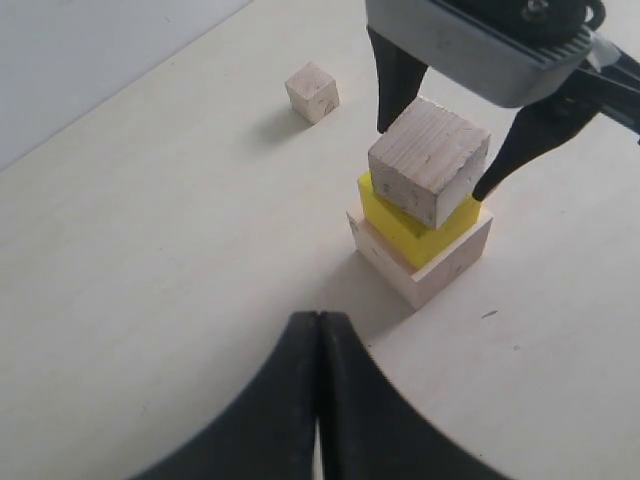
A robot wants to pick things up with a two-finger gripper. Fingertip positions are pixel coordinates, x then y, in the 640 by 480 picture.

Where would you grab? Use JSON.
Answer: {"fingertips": [[277, 111], [353, 93]]}

